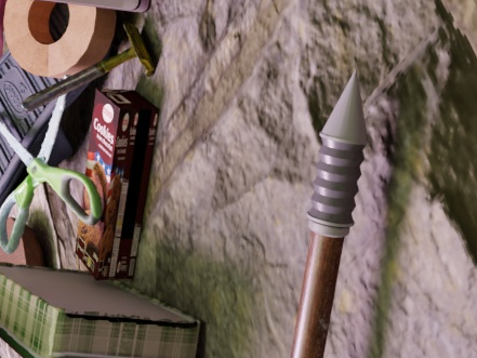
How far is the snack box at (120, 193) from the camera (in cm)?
77.8
